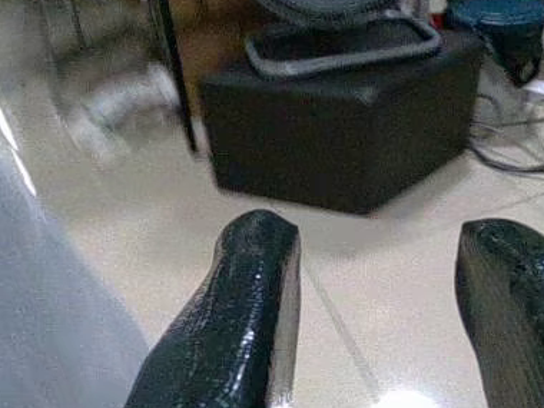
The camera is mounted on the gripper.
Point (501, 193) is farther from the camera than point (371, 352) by 0.25 m.
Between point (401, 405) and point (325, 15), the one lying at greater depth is point (325, 15).
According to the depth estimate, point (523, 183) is 1.23 m from the camera.
